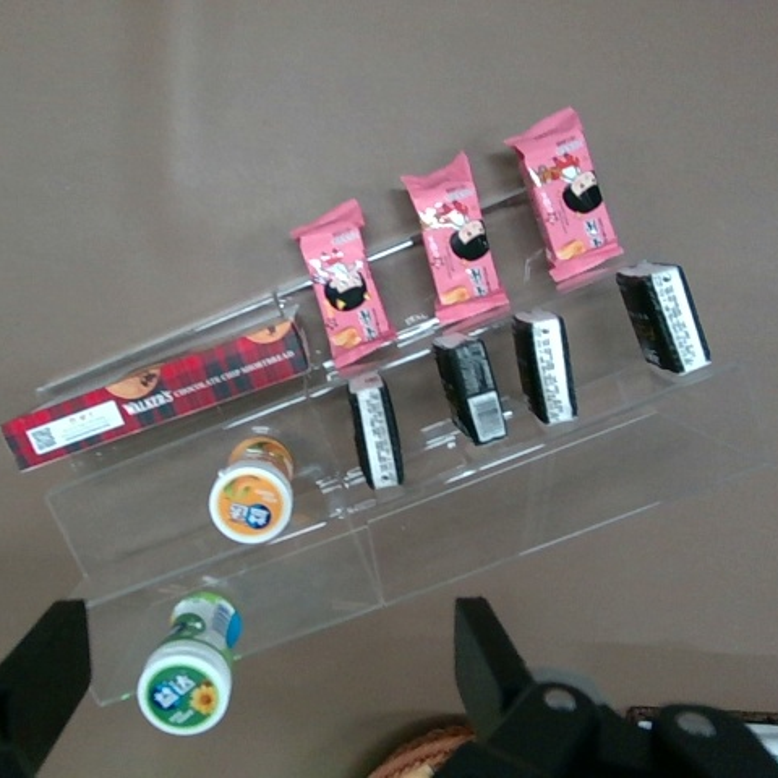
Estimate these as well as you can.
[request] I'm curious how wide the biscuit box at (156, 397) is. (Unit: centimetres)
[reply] 4.2cm
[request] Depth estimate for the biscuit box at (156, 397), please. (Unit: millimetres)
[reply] 466mm
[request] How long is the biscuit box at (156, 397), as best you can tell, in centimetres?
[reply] 24.0cm
